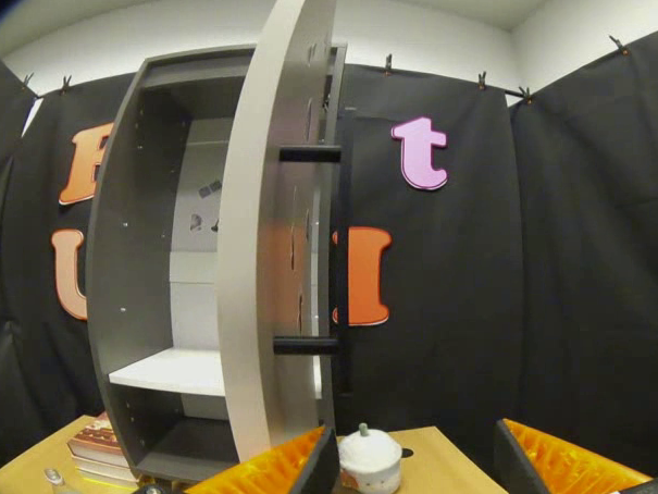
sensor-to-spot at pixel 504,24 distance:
1.839 metres
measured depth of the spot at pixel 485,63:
1.817 metres
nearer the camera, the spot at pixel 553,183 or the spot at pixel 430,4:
the spot at pixel 553,183
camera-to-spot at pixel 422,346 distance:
1.055 metres
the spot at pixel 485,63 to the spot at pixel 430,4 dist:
0.674 metres
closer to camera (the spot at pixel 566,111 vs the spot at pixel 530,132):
the spot at pixel 566,111
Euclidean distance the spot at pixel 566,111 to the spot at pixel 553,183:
0.325 metres
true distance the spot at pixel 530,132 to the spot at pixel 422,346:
1.033 metres
